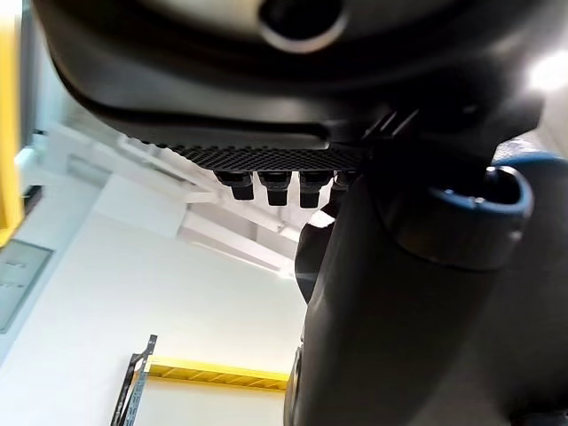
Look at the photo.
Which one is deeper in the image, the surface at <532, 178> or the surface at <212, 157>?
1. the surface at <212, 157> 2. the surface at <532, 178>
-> 1.
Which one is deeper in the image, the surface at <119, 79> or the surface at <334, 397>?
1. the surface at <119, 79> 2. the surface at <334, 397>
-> 2.
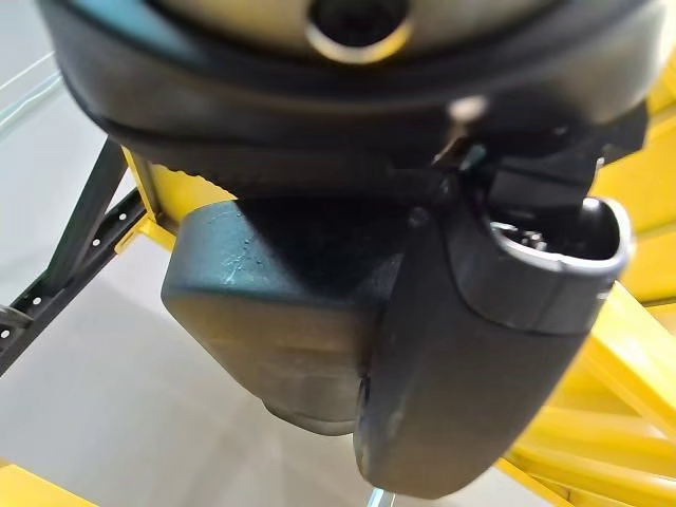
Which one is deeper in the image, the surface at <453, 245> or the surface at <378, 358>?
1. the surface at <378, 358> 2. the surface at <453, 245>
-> 1.
